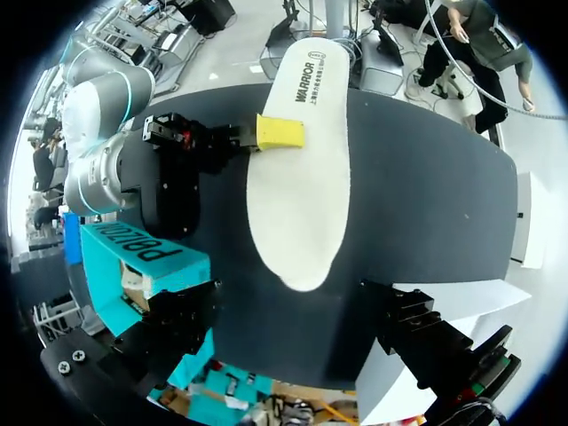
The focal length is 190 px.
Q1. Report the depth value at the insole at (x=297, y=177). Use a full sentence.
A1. Seen from the camera, the insole at (x=297, y=177) lies at a depth of 5.7 in.

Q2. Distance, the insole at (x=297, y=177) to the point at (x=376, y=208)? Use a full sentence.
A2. The distance from the insole at (x=297, y=177) to the point at (x=376, y=208) is 8.0 in.

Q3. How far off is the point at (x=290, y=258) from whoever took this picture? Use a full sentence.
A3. The distance between the lens and the point at (x=290, y=258) is 5.9 in.

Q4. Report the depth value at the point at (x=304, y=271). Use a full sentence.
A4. In camera coordinates, the point at (x=304, y=271) has a depth of 5.8 in.

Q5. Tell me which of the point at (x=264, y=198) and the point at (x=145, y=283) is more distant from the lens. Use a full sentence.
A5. Between the point at (x=264, y=198) and the point at (x=145, y=283), the one lying at greater depth is the point at (x=145, y=283).

